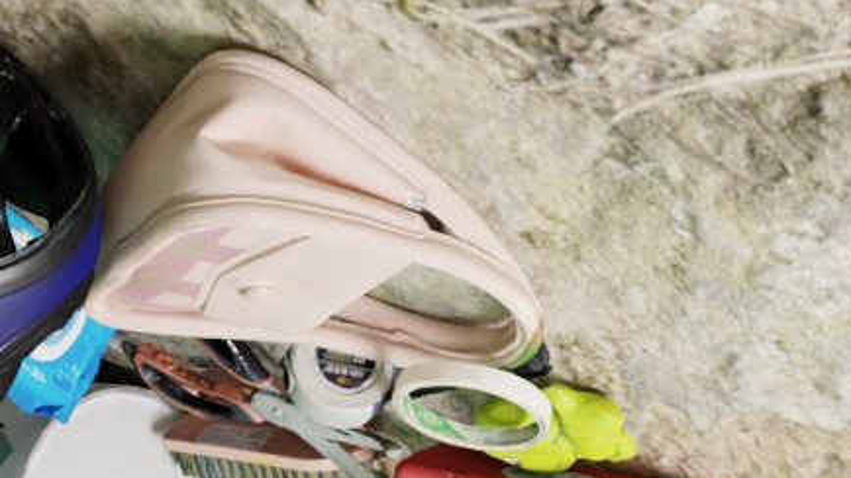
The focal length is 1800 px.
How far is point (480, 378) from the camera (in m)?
1.005
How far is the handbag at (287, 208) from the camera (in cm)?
91.6
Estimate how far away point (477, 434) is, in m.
0.967
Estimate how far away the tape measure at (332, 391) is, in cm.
101.7
